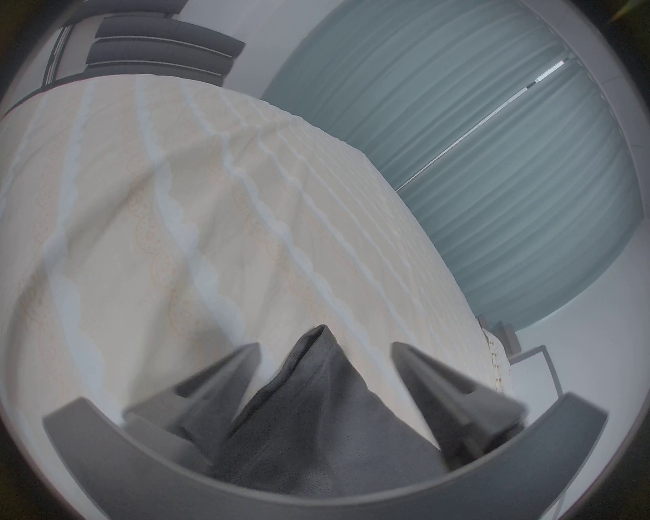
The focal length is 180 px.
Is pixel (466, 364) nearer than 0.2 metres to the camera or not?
No.
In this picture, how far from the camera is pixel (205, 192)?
0.111 metres.
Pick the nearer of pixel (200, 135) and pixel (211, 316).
Pixel (211, 316).
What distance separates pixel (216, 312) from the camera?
0.081 metres.
